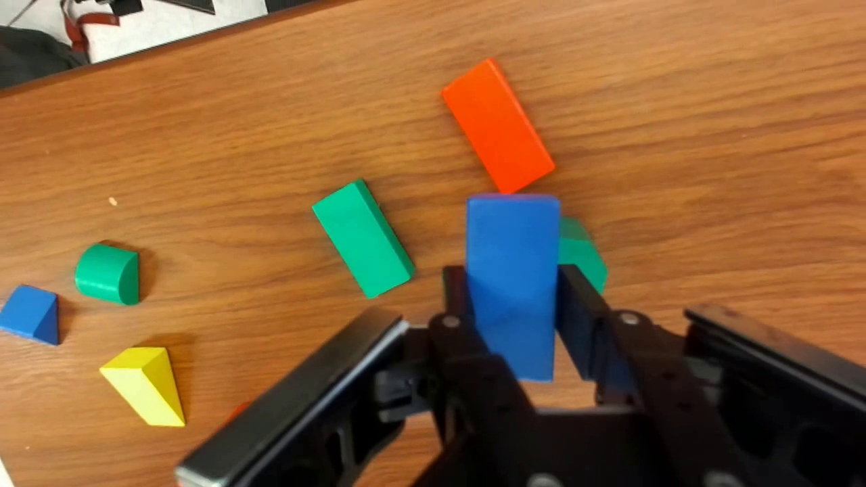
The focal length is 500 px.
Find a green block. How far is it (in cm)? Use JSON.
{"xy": [347, 212], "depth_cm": 26.2}
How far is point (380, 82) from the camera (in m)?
0.26
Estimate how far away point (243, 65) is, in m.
0.27
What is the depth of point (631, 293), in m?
0.27
